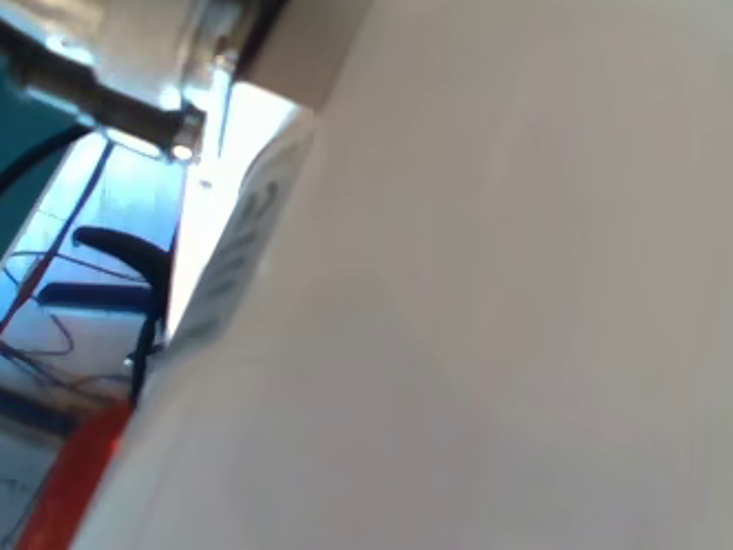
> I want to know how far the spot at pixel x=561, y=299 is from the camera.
14 cm
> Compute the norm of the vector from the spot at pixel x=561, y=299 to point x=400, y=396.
2 cm
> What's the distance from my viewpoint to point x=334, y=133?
16 cm
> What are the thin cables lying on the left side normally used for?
They are normally used to carry electrical power or signals.
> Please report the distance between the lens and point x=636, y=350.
14 cm
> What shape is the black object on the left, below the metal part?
It is forked, with two prongs pointing left, the upper one curved.
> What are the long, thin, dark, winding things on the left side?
Cables or wires
